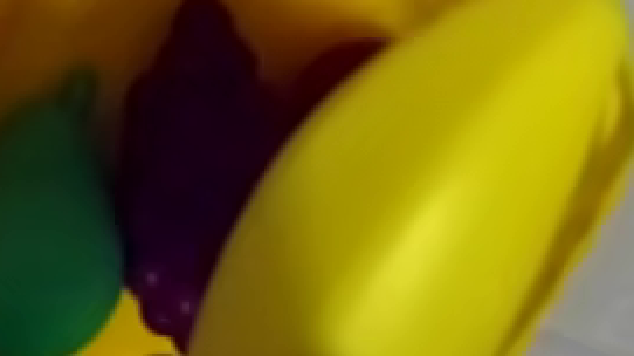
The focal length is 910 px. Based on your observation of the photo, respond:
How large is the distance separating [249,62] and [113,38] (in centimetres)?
4.4

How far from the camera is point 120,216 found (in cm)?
26.0

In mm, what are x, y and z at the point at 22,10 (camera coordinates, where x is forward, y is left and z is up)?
(262, 89, 50)

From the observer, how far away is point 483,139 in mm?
85

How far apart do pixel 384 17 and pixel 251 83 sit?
0.058 m

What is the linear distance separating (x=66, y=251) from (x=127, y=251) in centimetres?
2.0

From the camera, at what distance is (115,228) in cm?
25.5

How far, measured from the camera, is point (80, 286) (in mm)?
244

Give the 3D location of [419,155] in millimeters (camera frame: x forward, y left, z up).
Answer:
(84, -10, 2)

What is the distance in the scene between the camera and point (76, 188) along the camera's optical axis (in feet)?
0.824

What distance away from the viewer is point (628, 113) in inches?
8.96

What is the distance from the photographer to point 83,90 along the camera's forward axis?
0.272 m

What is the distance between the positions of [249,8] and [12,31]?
76 mm

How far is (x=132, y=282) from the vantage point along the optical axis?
0.257 m

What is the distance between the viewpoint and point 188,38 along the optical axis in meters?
0.270

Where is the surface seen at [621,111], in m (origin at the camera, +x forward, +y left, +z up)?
(0.230, -0.080, 0.018)

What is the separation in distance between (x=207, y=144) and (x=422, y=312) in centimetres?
17.5
